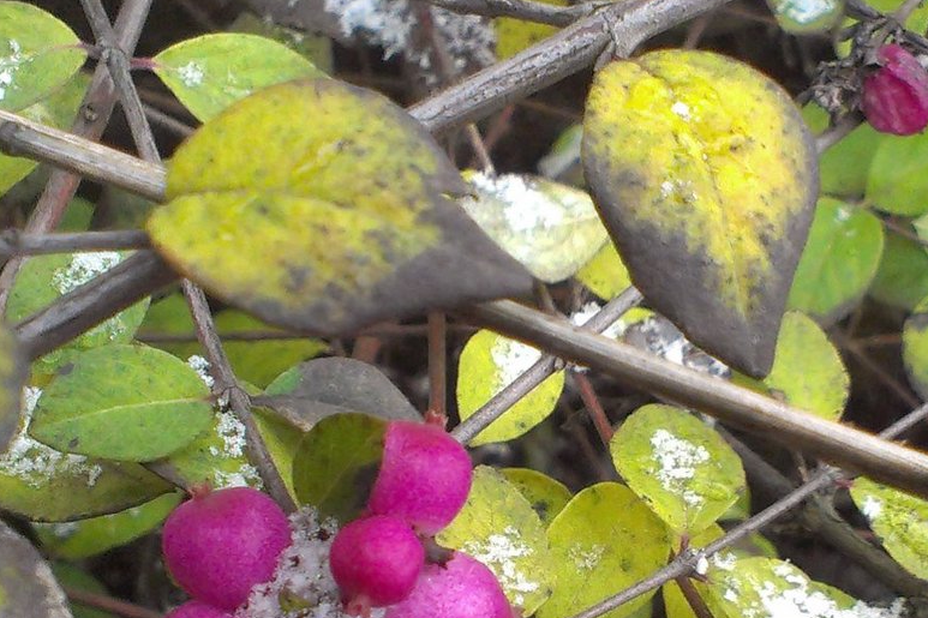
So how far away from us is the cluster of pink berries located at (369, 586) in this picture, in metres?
0.14 m
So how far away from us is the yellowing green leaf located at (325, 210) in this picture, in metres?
0.12 m
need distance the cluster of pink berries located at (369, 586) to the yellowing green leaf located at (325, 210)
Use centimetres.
3 cm
